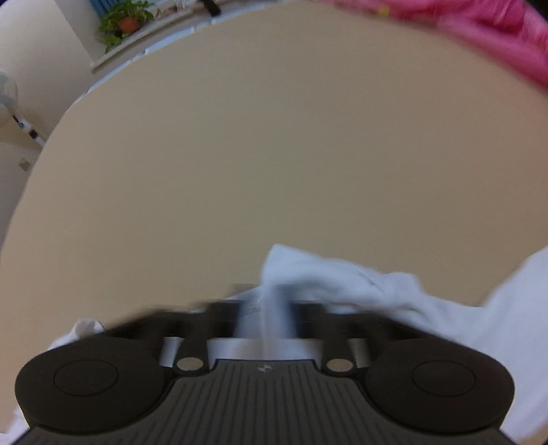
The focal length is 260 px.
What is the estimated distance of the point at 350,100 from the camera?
1.012 ft

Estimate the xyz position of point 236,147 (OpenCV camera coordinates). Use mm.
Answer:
(-36, -104, 309)

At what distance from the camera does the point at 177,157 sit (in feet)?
1.096

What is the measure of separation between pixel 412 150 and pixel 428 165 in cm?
2.8

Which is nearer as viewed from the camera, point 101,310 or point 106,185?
point 101,310

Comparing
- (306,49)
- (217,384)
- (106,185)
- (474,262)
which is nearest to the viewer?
(217,384)

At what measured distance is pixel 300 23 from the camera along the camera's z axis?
537 millimetres

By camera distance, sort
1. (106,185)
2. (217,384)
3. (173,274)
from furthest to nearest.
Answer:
1. (106,185)
2. (173,274)
3. (217,384)

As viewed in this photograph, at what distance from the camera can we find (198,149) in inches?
12.96

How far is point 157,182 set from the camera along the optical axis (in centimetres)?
31.8

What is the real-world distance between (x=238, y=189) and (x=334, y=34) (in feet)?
1.601

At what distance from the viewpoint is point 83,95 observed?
852 mm

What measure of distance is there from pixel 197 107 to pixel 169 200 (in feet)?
0.658

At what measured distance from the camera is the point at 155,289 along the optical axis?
238mm

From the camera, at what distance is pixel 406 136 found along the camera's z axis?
254 millimetres

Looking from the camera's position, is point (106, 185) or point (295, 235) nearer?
point (295, 235)

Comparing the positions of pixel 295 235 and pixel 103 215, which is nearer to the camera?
pixel 295 235

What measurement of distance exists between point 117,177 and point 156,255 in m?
0.194

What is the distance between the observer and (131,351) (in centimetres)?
6.2

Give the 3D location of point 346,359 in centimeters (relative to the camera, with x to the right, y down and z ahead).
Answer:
(2.3, 3.7, 6.3)

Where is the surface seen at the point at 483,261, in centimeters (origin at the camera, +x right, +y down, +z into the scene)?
(19.5, 2.8, 16.6)

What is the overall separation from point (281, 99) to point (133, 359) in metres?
0.371

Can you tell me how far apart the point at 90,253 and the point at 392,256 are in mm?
359
